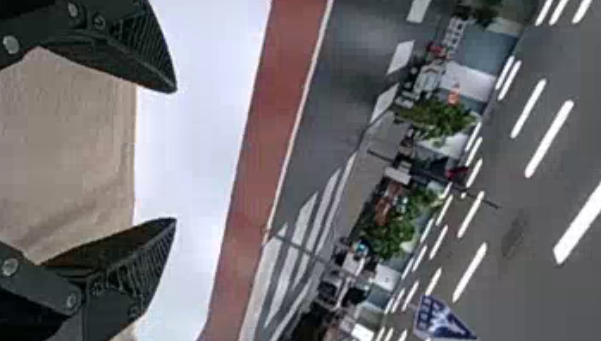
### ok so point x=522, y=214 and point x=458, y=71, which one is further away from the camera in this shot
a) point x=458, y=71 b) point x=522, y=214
a) point x=458, y=71

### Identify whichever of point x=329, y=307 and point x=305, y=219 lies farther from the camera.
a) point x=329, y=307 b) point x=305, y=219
a) point x=329, y=307

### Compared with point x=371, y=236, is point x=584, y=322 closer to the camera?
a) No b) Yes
b) Yes

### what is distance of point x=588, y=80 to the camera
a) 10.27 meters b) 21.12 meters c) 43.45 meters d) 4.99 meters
d) 4.99 meters

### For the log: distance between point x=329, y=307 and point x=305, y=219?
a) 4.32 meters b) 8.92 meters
a) 4.32 meters

